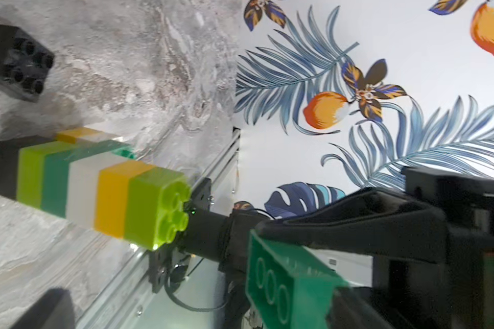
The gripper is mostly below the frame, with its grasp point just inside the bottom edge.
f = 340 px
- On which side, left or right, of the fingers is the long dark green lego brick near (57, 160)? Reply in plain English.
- Compared with the jaws, the long dark green lego brick near (57, 160) is off to the left.
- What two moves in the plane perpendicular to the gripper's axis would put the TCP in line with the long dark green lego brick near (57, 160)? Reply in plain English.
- Aligning the claw with the long dark green lego brick near (57, 160) in the tool frame takes 82mm to the left and 22mm down.
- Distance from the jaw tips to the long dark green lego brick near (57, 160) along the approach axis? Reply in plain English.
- The forward distance from the fingertips along the gripper's axis to the long dark green lego brick near (57, 160) is 100mm.
